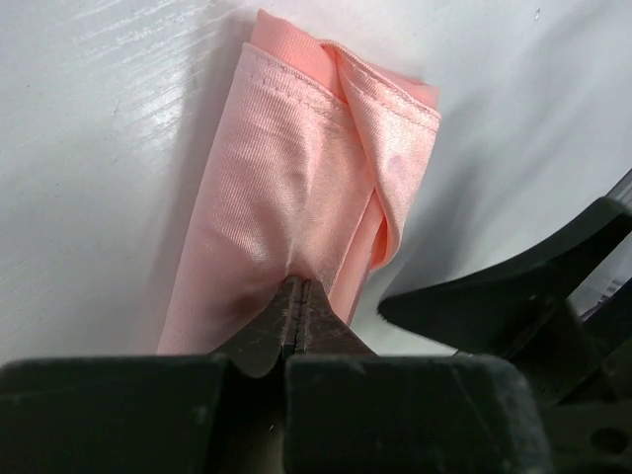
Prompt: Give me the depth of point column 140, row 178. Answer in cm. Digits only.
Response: 9.9

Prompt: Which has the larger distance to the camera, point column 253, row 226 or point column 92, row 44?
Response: point column 253, row 226

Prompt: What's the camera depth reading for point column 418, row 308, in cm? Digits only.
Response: 20.7

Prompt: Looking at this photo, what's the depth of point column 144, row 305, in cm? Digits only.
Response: 11.7

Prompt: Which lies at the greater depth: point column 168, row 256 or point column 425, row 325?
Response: point column 425, row 325

